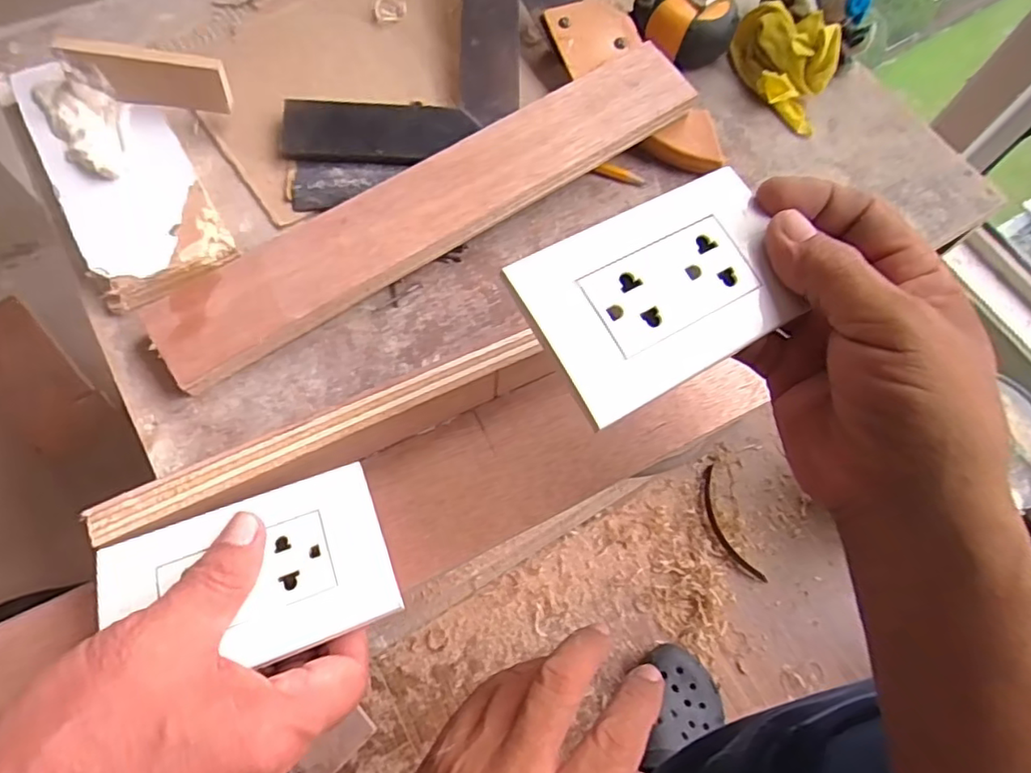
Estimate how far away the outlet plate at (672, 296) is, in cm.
23.7
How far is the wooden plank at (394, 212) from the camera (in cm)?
38.9
